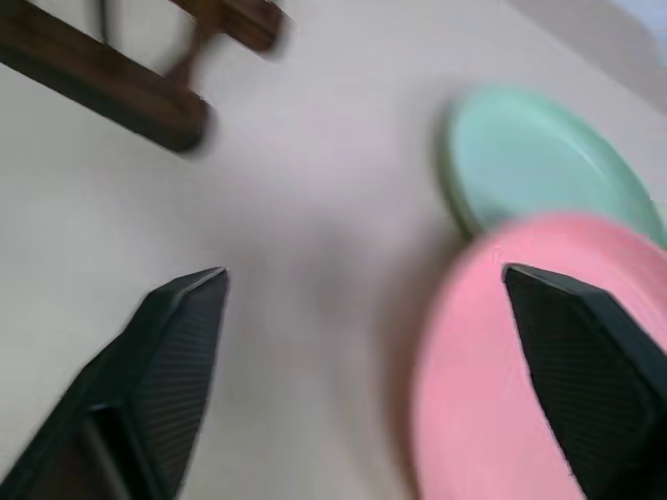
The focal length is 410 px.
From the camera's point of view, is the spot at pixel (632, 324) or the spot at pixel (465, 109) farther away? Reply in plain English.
As for the spot at pixel (465, 109) and the spot at pixel (632, 324), the farther away is the spot at pixel (465, 109).
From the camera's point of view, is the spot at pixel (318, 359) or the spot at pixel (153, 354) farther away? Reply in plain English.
As for the spot at pixel (153, 354) and the spot at pixel (318, 359), the farther away is the spot at pixel (318, 359).
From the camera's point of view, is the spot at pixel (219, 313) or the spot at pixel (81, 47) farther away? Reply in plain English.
As for the spot at pixel (81, 47) and the spot at pixel (219, 313), the farther away is the spot at pixel (81, 47).
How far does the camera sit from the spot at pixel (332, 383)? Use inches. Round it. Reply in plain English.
The distance between the lens and the spot at pixel (332, 383) is 7 inches.
